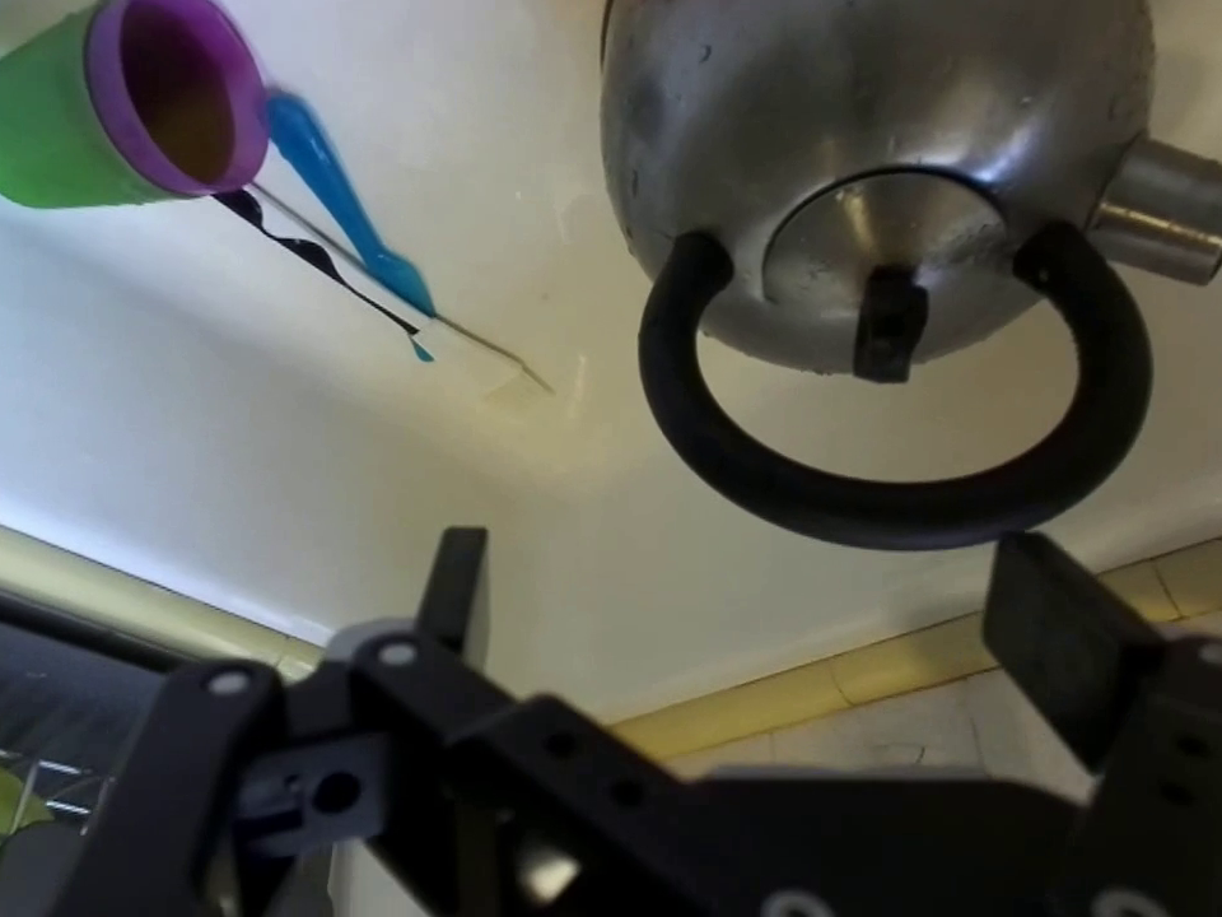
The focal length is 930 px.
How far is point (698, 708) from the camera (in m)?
0.51
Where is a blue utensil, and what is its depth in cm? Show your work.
Position in the image: (332, 180)
Opposite edges: (268, 89), (410, 304)
Size in pixels = sqrt((410 - 268)^2 + (304 - 89)^2) = 258 px
Real size ≈ 12.7 cm
Distance from the camera = focal length * real size / size in pixels = 930 * 12.7 / 258 = 45.8 cm
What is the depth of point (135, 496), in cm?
44.0
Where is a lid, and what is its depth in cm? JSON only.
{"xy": [862, 229], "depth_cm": 27.6}
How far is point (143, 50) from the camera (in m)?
0.37
